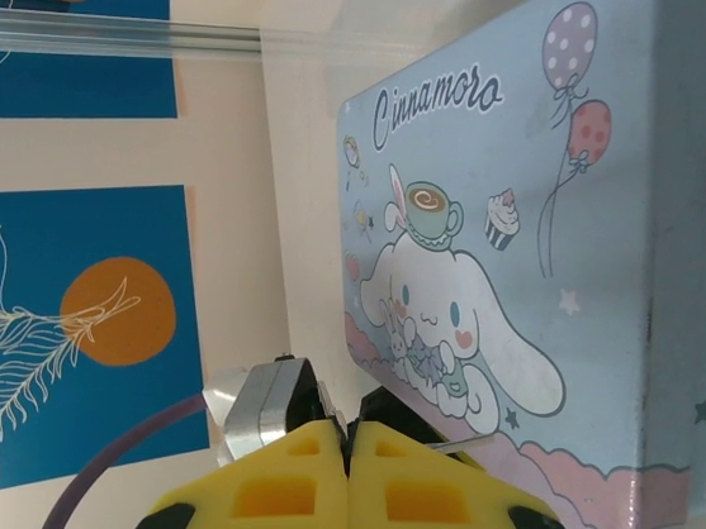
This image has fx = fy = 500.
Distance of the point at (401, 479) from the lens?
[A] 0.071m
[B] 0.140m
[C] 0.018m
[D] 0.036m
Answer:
[A]
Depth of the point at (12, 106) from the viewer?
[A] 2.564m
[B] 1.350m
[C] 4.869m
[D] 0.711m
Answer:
[D]
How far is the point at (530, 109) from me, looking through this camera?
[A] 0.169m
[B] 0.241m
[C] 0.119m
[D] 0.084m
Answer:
[C]
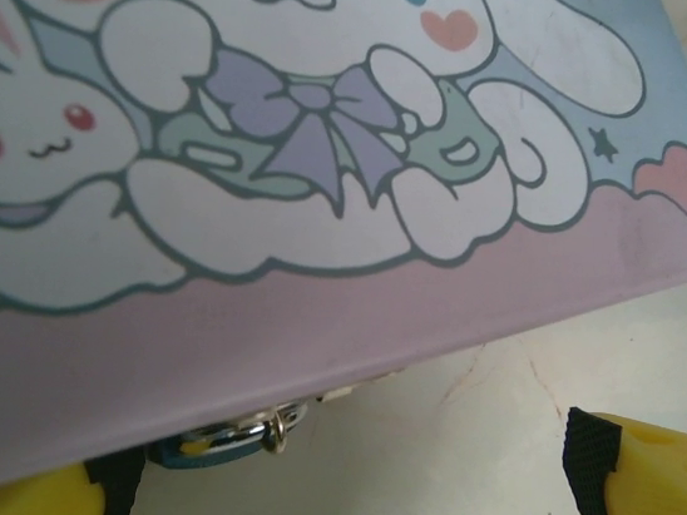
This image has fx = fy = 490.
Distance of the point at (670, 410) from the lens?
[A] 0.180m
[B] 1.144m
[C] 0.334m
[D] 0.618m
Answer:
[A]
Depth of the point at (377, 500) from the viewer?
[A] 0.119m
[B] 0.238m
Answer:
[A]
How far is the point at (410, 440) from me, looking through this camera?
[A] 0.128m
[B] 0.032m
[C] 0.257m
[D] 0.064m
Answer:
[A]
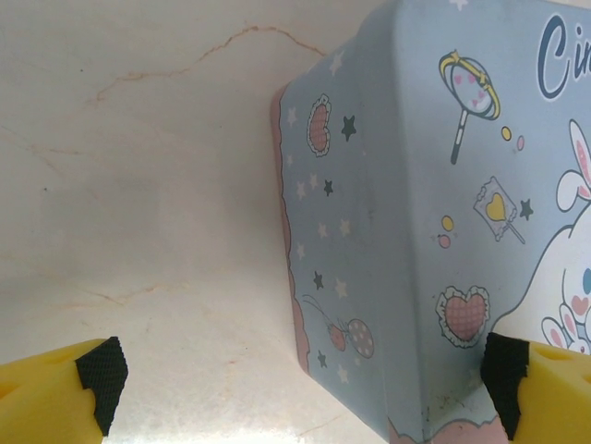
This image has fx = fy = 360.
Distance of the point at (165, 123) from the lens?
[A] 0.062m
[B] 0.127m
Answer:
[B]
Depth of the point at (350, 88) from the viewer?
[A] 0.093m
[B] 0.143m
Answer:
[A]
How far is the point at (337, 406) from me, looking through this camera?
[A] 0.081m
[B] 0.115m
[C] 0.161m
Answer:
[C]
